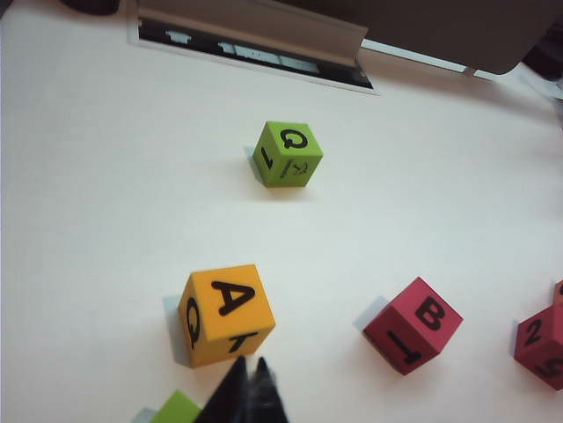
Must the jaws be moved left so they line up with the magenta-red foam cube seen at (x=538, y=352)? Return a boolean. false
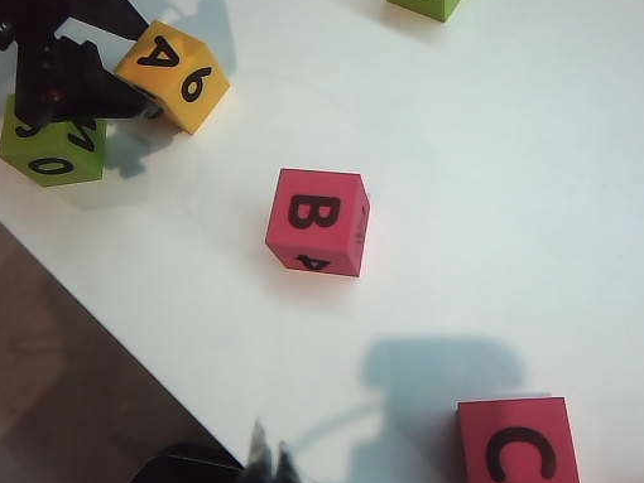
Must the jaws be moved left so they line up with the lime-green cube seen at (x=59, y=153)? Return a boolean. true
